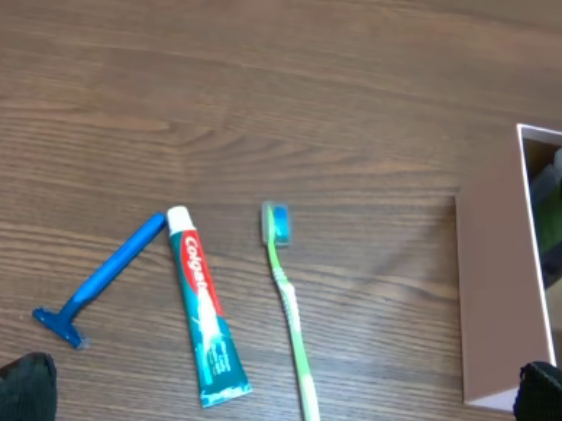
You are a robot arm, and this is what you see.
- Is the surface at (483, 117) located more distant from the camera compared to the surface at (264, 385)? Write 1 for yes and 0 for no.
- 1
- Please tell me the depth of the surface at (316, 381) as seen from the camera.
- 331 mm
- Depth estimate for the surface at (119, 295), please.
- 343 mm
- what is distance of the surface at (514, 171) to the camera
- 332 mm
- Which is at a greater distance from the camera, the surface at (120, 156) or the surface at (332, 372)?
- the surface at (120, 156)
- How much distance lies between the surface at (264, 385) and the surface at (119, 295), point to point?
- 122 mm
